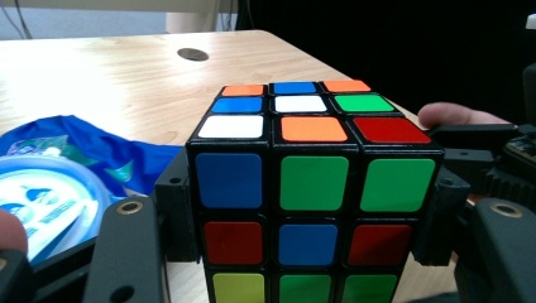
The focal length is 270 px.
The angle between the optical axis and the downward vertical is 52 degrees.
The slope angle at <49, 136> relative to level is 9 degrees.
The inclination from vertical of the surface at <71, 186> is 80 degrees.
